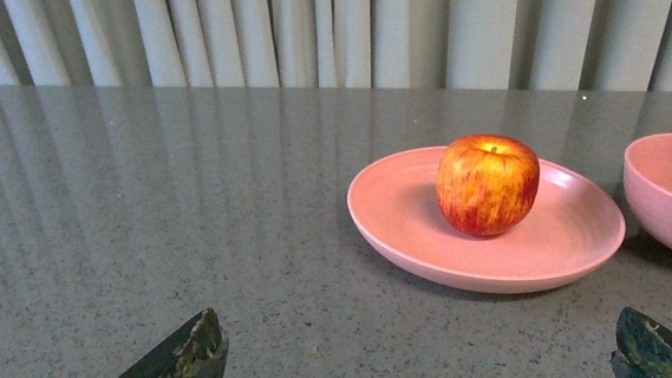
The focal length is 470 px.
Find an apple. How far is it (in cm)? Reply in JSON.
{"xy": [488, 174], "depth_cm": 30.0}
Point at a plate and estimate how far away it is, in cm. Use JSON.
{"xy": [572, 232], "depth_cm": 33.8}
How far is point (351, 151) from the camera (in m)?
0.495
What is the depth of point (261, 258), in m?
0.322
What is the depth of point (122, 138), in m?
0.526
